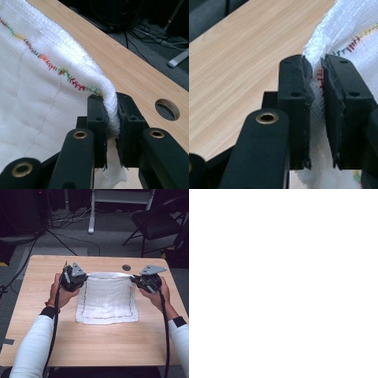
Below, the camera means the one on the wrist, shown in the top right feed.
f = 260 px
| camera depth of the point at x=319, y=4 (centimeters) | 37.9 |
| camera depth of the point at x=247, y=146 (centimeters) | 6.6 |
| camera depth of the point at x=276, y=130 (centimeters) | 7.2 |
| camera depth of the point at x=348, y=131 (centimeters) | 8.5 |
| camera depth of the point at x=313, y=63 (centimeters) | 11.6 |
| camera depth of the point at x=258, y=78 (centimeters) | 31.9 |
